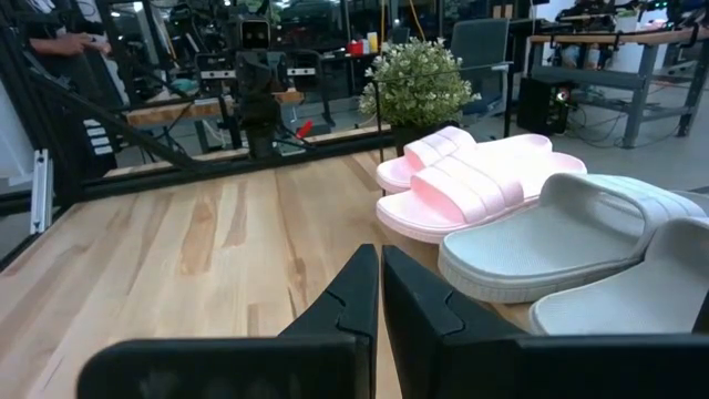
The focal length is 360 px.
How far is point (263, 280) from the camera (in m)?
0.408
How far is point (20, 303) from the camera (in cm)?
41.5
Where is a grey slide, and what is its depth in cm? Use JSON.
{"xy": [515, 259], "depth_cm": 27.1}
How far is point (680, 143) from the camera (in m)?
3.300
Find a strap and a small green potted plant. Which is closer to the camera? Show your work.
Strap: pixel (569, 190), depth ≈ 32.4 cm
Small green potted plant: pixel (424, 93), depth ≈ 59.0 cm
Compare the depths: 32.4 < 59.0
Closer to the camera: strap
